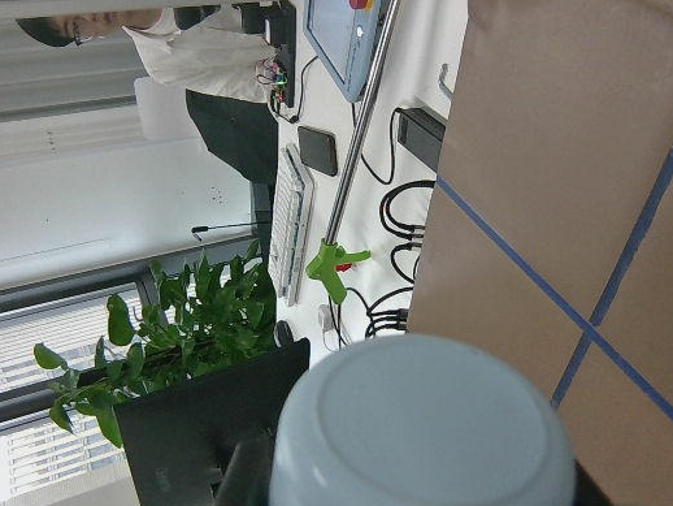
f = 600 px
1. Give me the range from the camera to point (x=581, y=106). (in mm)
445
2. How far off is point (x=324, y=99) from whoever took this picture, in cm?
106.3
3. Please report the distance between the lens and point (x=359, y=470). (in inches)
4.2
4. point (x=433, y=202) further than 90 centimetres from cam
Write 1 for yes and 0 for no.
0
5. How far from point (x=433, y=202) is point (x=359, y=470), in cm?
57.8
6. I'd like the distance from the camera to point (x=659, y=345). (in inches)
16.9
